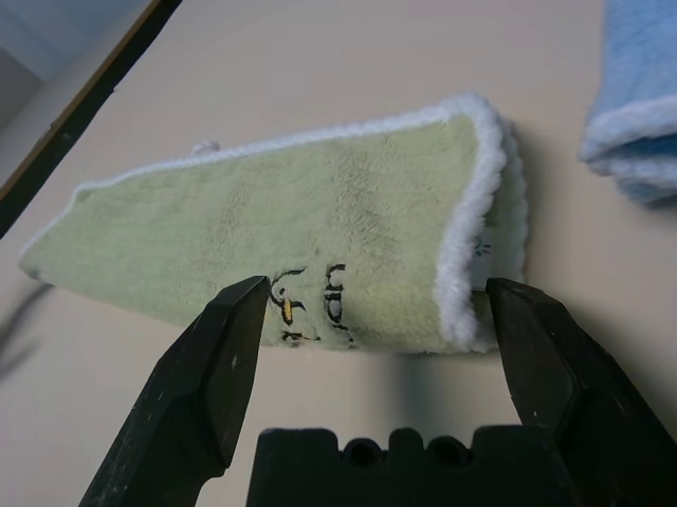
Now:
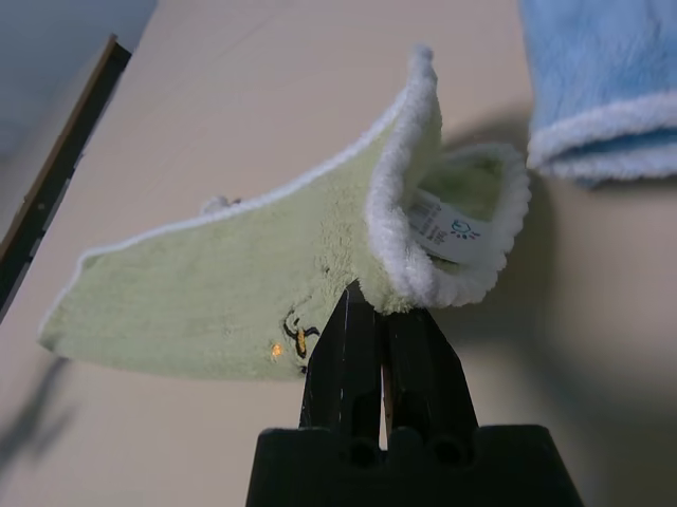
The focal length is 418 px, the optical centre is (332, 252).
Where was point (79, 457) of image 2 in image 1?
[36, 384]
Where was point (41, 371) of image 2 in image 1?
[23, 294]
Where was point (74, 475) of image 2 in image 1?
[27, 401]
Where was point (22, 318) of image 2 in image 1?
[19, 241]
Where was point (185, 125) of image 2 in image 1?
[209, 76]
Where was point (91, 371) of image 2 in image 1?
[66, 303]
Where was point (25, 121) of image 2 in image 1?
[66, 53]
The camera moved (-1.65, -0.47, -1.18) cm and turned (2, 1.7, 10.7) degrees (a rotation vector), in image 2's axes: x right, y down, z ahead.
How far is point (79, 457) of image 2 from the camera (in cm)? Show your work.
In image 1: (36, 384)
Lens distortion: small
Corrected for the turn = (36, 384) rotated by (-2, -1.7, -10.7) degrees = (45, 459)
Disparity in x = 45 - 79 = -34 px
Pixels from centre = 45 - 332 = -287 px
Depth = (focal length · move right - pixels from centre · move ahead) / disparity = (418 · (-1.65) - (-287) · (-1.18)) / (-34) = (-689.7 - 338.66) / (-34) = -1028.36 / (-34) = 30.2 cm
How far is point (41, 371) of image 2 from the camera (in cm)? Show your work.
In image 1: (23, 294)
Lens distortion: small
Corrected for the turn = (23, 294) rotated by (-2, -1.7, -10.7) degrees = (16, 369)
Disparity in x = 16 - 41 = -25 px
Pixels from centre = 16 - 332 = -316 px
Depth = (focal length · move right - pixels from centre · move ahead) / disparity = (418 · (-1.65) - (-316) · (-1.18)) / (-25) = (-689.7 - 372.88) / (-25) = -1062.58 / (-25) = 42.5 cm
